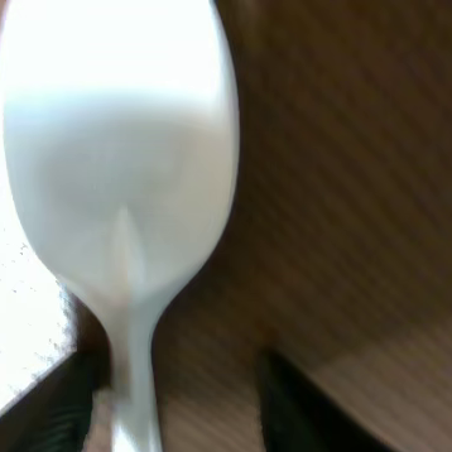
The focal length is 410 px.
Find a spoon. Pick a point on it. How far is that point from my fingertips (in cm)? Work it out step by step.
Where the fingertips would meet: pixel (167, 372), depth: about 9.5 cm
Spoon: pixel (115, 109), depth: about 6.6 cm
Ahead = object depth - fingertip depth = 6.6 - 9.5 = -2.9 cm
Right of the fingertips: about -0.8 cm
Down from the fingertips: about -5.3 cm
Total distance = sqrt(ahead^2 + right^2 + down^2) = sqrt((-2.9)^2 + (-0.8)^2 + (-5.3)^2) = 6.1 cm
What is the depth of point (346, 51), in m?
0.07
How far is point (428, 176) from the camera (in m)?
0.08
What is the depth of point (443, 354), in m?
0.09
